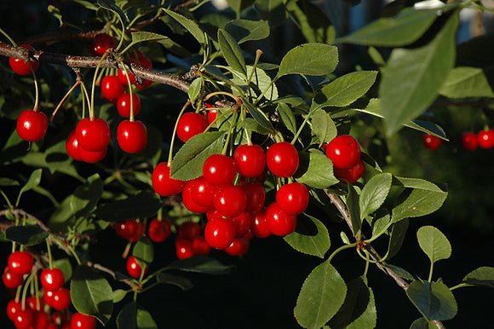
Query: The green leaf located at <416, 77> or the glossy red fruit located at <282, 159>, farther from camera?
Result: The glossy red fruit
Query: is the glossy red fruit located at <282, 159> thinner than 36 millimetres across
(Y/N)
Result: Y
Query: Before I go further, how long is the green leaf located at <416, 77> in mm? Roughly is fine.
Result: About 60 millimetres
